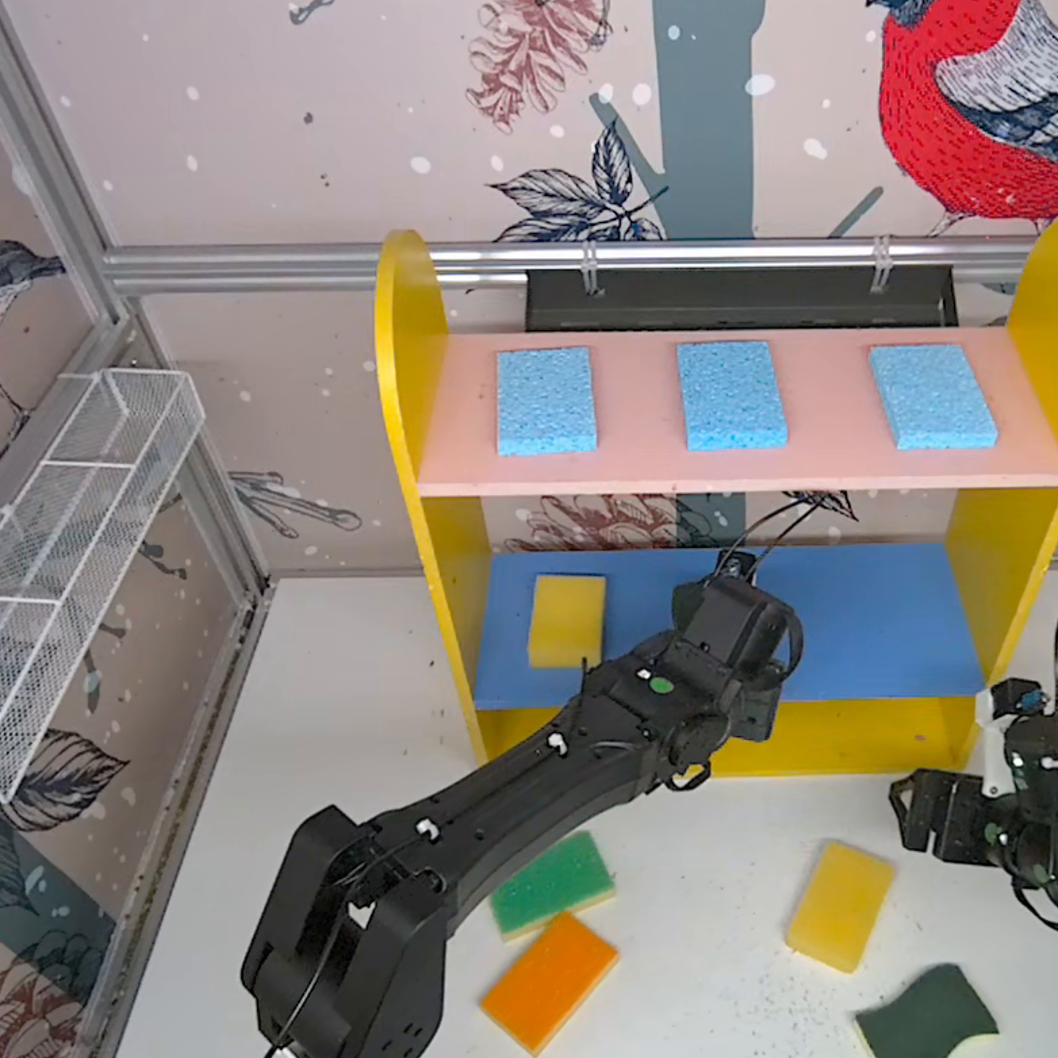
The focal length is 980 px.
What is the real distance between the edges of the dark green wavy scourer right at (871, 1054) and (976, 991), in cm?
11.1
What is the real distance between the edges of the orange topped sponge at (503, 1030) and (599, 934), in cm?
11.9
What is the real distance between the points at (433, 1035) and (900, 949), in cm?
52.3
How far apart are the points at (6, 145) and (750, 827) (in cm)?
90.5
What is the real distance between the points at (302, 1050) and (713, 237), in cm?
80.4
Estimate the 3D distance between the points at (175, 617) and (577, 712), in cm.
73.8
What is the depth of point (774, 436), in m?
0.745
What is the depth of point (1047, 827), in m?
0.641
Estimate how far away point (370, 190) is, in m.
0.920
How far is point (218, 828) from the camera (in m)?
1.011
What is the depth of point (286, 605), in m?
1.221
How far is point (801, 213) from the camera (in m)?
0.949
